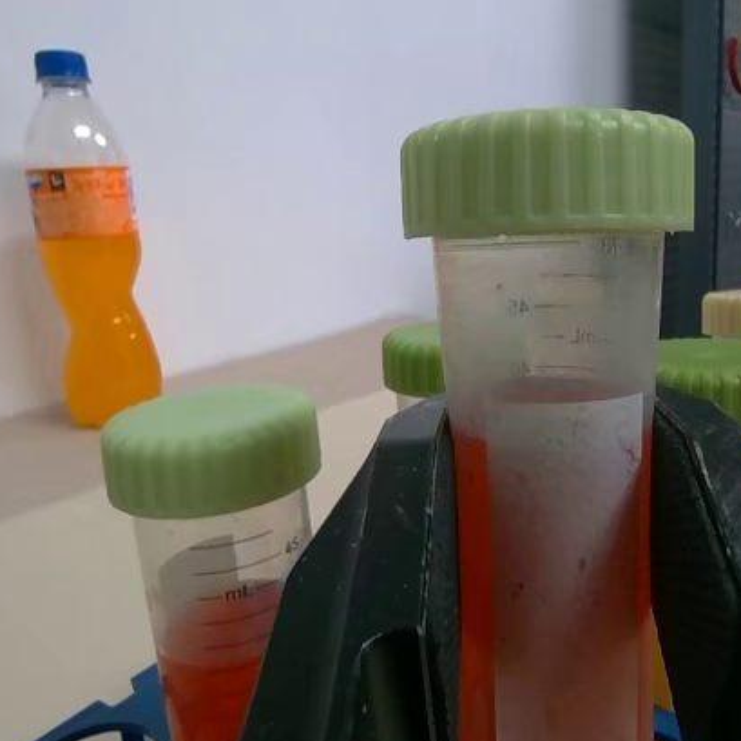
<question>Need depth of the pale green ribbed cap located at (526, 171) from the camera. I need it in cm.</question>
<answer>7.1 cm.</answer>
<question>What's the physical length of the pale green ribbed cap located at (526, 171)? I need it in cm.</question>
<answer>3.2 cm.</answer>
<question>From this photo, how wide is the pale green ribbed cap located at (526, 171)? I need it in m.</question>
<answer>0.012 m.</answer>
